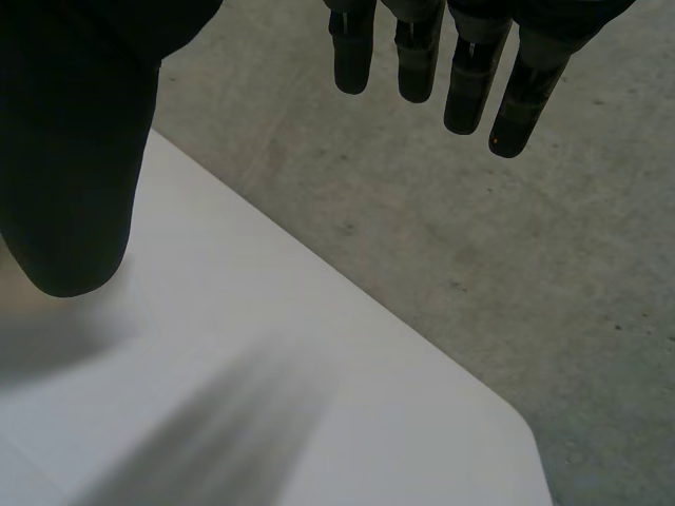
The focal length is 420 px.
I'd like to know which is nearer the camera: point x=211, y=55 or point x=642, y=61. Point x=642, y=61 is the nearer one.
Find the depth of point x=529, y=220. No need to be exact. 64 centimetres from the camera.
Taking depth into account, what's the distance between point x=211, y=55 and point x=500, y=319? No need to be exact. It's about 67 centimetres.
